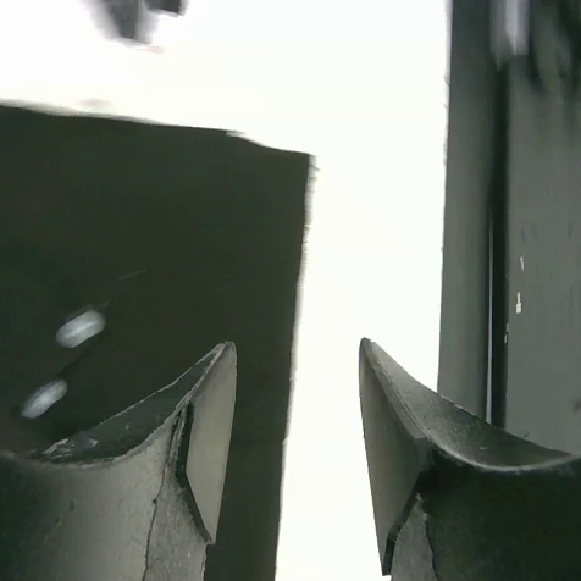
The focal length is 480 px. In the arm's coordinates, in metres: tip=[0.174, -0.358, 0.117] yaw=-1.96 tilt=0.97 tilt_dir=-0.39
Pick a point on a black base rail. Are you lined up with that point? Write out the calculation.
Black base rail: at (563, 269)
Spot straight below the gripper: (297, 347)
Error right in the image ≈ 0.151 m
Error up in the image ≈ 0.043 m
Image right, in the arm's axes = (cos(yaw), sin(yaw)) = (cos(-1.96), sin(-1.96)) = (-0.379, -0.925)
Image up, in the arm's axes = (-sin(yaw), cos(yaw)) = (0.925, -0.379)
Move = error right × image right + error up × image up = 0.151 × (-0.379, -0.925) + 0.043 × (0.925, -0.379) = (-0.017, -0.156) m
Target = tip + move = (0.174, -0.358) + (-0.017, -0.156) = (0.157, -0.514) m
Distance to move = √((-0.017)² + (-0.156)²) = 0.157 m
Lined up (within 0.02 m)? 0.157 ≥ 0.02, so no
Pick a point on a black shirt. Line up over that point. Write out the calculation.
Black shirt: at (87, 220)
Spot straight below the gripper: (297, 347)
Error right in the image ≈ -0.101 m
Error up in the image ≈ 0.062 m
Image right, in the arm's axes = (cos(yaw), sin(yaw)) = (cos(-1.96), sin(-1.96)) = (-0.379, -0.925)
Image up, in the arm's axes = (-sin(yaw), cos(yaw)) = (0.925, -0.379)
Move = error right × image right + error up × image up = -0.101 × (-0.379, -0.925) + 0.062 × (0.925, -0.379) = (0.096, 0.070) m
Target = tip + move = (0.174, -0.358) + (0.096, 0.070) = (0.270, -0.288) m
Distance to move = √(0.096² + 0.070²) = 0.119 m
Lined up to begin with (within 0.02 m)? 0.119 ≥ 0.02, so no
